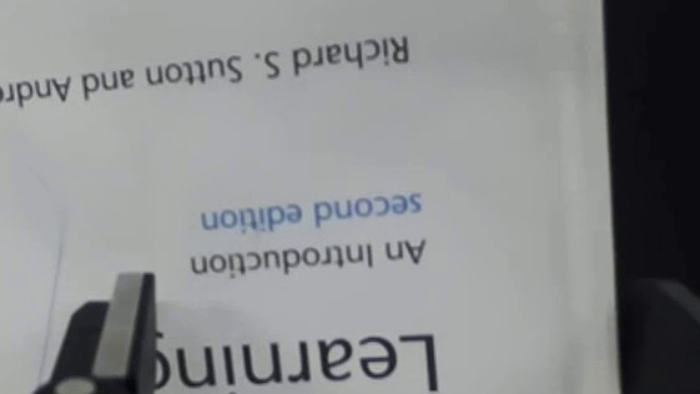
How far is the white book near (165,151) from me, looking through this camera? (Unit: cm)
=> 18.6
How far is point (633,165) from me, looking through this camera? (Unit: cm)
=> 20.1
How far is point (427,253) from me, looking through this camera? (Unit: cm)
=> 19.0
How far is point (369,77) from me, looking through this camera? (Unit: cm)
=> 18.6
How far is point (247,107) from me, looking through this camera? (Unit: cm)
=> 18.6
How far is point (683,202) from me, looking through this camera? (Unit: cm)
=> 20.3
